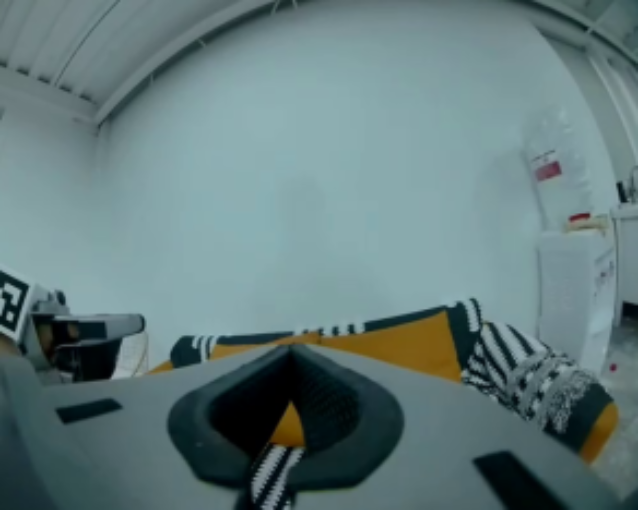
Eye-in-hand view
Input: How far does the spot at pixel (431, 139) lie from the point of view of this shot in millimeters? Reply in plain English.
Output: I'd say 738 mm.
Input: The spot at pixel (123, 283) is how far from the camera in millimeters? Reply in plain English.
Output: Maybe 1048 mm.
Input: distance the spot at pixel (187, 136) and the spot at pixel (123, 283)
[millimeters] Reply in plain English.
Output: Somewhere around 1206 mm.
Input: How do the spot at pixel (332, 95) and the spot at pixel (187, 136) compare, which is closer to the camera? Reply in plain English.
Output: The nearer one is the spot at pixel (332, 95).
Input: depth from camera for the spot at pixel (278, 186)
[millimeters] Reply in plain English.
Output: Maybe 845 mm.
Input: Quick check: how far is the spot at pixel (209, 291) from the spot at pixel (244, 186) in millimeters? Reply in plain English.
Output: About 584 mm.
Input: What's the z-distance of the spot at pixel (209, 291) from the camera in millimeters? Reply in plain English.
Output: It's 929 mm away.
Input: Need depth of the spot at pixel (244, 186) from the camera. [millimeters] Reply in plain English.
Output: About 869 mm from the camera.
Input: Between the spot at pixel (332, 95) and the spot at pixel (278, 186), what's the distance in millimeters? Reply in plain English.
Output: I get 535 mm.
